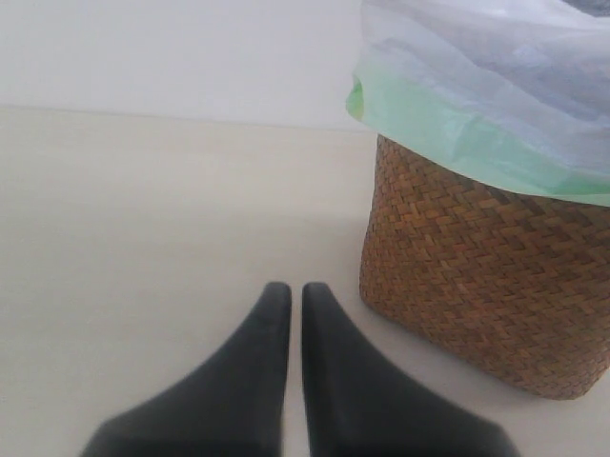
The distance between the lens and the surface at (191, 322) is 35.7 centimeters.
Of the surface at (358, 228) and the surface at (583, 282), nearest the camera position is the surface at (583, 282).
Measured point to point, the surface at (423, 180) and the surface at (583, 282) are 10.0 centimeters apart.
From where the picture was taken, the surface at (423, 180) is about 28.3 centimeters away.
Between the surface at (556, 308) and the surface at (19, 82), the one that lies farther from the camera is the surface at (19, 82).
The depth at the surface at (139, 324) is 35.2 centimeters.
From the surface at (556, 308) to the surface at (139, 324) it is 27.9 centimeters.
